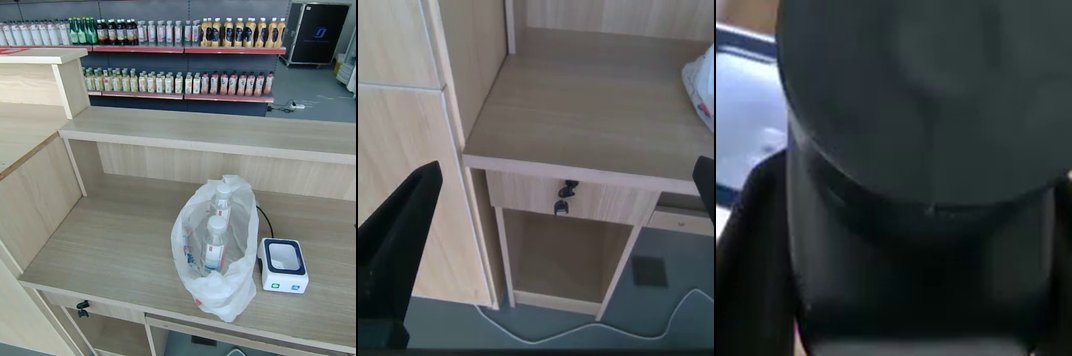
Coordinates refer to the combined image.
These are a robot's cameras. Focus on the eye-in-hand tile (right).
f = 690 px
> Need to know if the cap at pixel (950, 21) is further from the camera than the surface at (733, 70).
No.
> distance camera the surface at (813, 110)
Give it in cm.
~6.8 centimeters.
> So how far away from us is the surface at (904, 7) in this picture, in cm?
~6.8 centimeters.
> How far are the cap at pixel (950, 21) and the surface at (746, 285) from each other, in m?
~0.050 meters.
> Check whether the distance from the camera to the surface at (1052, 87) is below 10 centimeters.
Yes.
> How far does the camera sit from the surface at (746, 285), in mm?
~97 millimeters.
